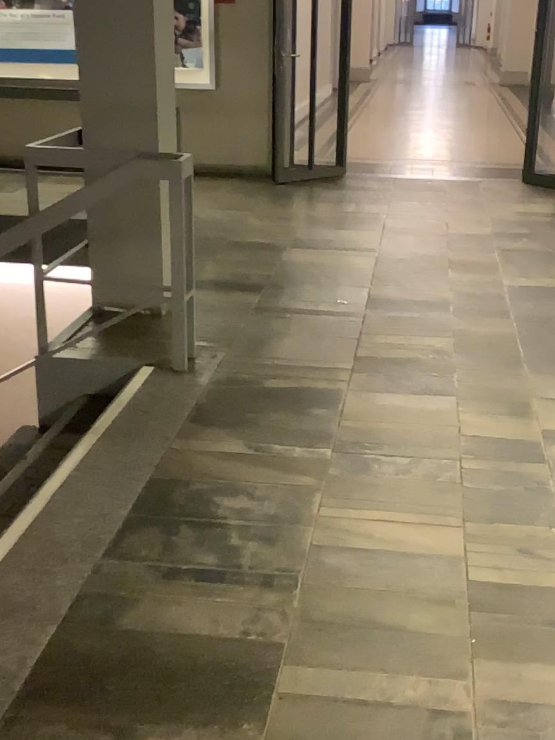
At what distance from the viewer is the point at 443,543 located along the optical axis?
10.0 feet

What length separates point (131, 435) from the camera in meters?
3.80

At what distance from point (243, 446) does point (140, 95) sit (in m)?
2.00

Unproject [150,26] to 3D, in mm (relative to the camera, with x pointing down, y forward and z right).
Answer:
(-1588, 4819, -587)

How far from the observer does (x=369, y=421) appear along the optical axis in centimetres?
394

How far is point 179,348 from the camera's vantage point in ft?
14.7

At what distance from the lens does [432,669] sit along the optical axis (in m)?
2.48

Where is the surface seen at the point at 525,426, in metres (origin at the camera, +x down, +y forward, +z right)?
(0.22, 3.91, 0.94)

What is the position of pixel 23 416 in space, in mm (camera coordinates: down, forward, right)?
(208, 4654, -1127)

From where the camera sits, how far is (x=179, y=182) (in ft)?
14.7

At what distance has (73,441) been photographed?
12.9ft

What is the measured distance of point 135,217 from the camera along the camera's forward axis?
175 inches

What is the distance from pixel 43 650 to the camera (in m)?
2.54
